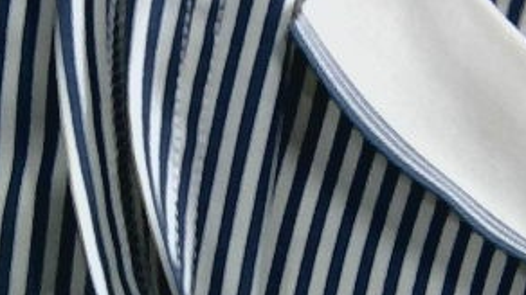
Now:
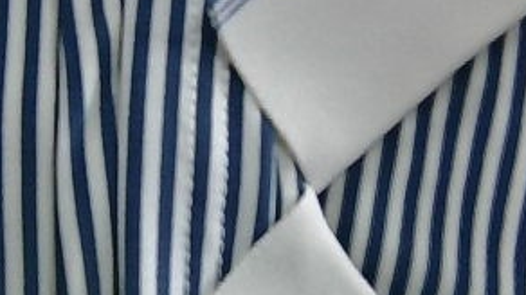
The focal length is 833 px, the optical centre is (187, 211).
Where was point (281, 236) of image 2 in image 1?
out of view
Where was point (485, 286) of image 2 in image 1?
out of view
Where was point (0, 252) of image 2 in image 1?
out of view
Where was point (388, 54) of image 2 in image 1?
out of view
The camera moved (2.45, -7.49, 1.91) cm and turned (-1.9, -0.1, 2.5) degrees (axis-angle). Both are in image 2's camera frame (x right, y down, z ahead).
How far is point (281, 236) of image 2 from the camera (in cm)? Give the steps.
Match in image 1: out of view, so can't triangulate
Depth by eye ≈ 15.7 cm
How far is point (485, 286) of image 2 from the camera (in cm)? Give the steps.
Match in image 1: out of view, so can't triangulate
Depth by eye ≈ 16.5 cm
